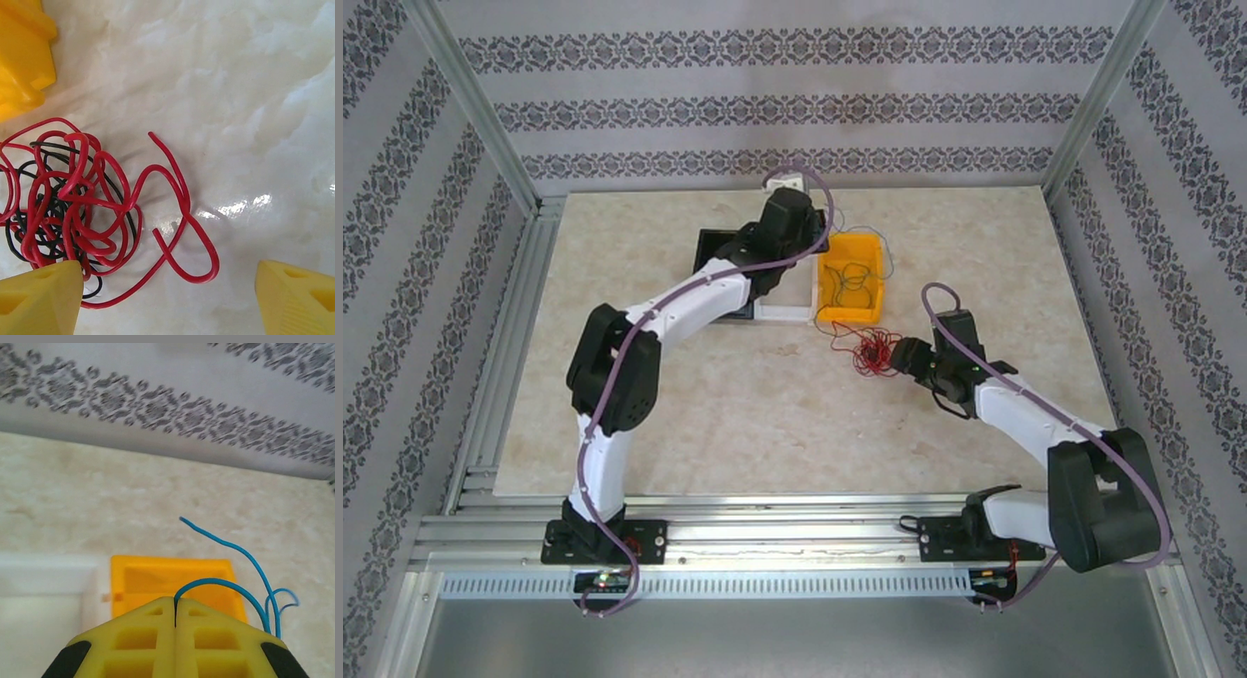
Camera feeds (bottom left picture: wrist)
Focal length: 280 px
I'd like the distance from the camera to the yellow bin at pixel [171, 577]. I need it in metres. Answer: Roughly 0.260 metres from the viewpoint.
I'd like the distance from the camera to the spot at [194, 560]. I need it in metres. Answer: Roughly 0.255 metres from the viewpoint.
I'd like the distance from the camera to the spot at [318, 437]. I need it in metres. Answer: Roughly 0.486 metres from the viewpoint.
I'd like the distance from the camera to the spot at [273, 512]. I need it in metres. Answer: Roughly 0.466 metres from the viewpoint.
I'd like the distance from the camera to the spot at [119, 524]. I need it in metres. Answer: Roughly 0.335 metres from the viewpoint.
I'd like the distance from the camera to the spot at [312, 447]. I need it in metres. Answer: Roughly 0.507 metres from the viewpoint.
